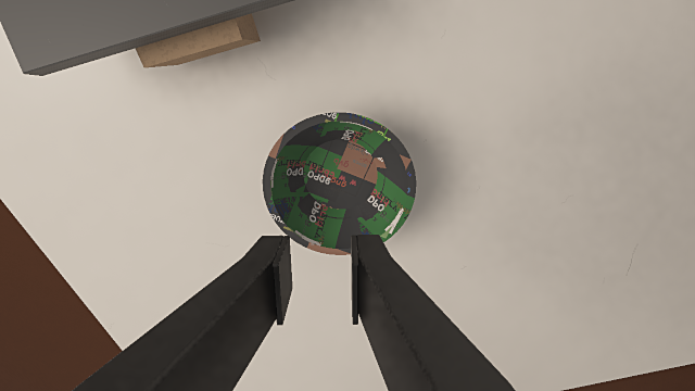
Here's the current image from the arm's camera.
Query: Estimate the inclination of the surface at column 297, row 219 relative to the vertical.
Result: 31 deg
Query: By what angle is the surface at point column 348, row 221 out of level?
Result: 53 deg
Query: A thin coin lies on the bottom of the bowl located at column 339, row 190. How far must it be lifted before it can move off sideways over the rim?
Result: 25 millimetres
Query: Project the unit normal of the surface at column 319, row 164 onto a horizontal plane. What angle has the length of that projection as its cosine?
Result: 90 deg
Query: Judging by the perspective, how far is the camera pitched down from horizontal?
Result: 67 deg
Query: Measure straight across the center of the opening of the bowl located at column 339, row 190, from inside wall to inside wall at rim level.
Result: 82 millimetres
